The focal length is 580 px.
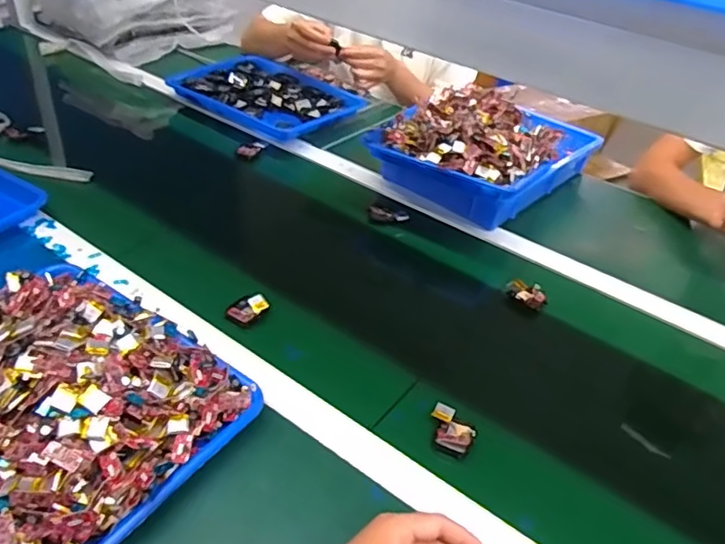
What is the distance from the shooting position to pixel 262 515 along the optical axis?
1.617ft

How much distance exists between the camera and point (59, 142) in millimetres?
1432

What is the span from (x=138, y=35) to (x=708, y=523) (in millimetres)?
1508

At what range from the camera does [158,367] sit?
0.54 m

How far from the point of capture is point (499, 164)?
0.80m

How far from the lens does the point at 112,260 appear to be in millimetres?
720

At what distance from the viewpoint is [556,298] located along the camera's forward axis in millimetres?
889

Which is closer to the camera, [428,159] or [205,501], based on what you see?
[205,501]

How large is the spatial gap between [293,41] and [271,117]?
0.584ft

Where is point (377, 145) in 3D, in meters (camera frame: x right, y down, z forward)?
(0.021, -0.181, 0.837)

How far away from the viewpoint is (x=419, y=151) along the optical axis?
819 mm

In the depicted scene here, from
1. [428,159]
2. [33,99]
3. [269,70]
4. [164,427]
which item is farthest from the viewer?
[33,99]

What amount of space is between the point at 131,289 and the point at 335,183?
1.308ft

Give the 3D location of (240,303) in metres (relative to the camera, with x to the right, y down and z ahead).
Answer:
(-0.144, 0.037, 0.672)

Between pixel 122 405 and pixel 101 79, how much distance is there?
0.90 m

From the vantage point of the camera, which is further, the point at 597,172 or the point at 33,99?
the point at 597,172

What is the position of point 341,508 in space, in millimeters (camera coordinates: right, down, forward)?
(-19, 210, 501)

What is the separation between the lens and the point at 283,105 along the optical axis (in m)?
1.06

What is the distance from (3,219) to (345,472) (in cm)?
55.3

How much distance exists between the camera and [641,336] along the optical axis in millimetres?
872

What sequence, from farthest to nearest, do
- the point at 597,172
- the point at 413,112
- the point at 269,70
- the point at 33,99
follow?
the point at 597,172 → the point at 33,99 → the point at 269,70 → the point at 413,112

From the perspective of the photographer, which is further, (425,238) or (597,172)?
(597,172)

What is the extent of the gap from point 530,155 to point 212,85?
59.2 centimetres
